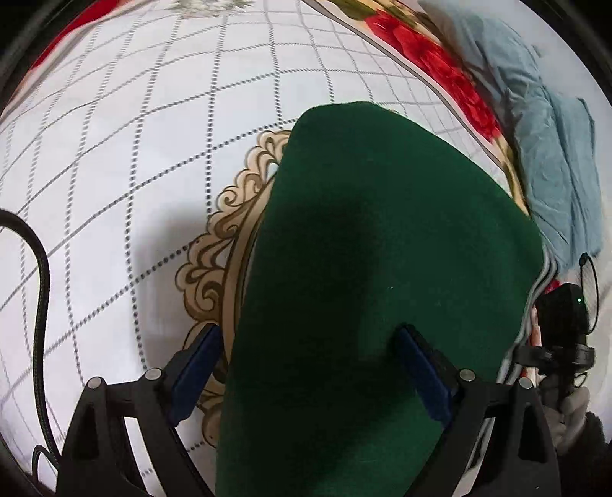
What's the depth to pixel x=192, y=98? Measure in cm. ~13 cm
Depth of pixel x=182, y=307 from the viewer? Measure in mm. ~117 mm
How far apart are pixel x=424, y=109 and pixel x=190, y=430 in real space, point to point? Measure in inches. ~17 in
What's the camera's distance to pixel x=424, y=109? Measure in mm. ~260 mm
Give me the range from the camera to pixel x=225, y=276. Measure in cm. ~13 cm
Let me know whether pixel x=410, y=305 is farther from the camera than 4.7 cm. yep
